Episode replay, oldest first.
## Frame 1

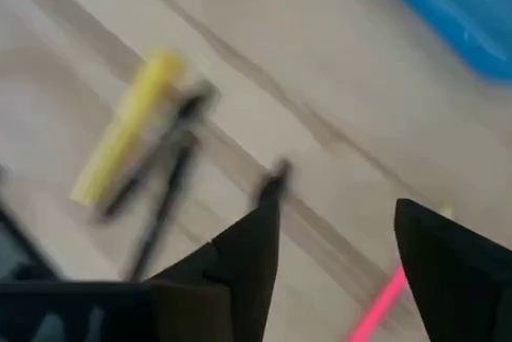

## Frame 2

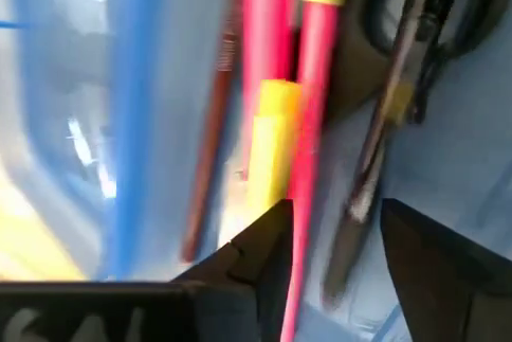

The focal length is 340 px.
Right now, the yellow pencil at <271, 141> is 3.2cm from the gripper tips.
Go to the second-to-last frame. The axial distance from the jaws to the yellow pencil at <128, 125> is 14.1cm.
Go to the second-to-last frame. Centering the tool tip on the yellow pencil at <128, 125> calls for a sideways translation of 13.8cm left.
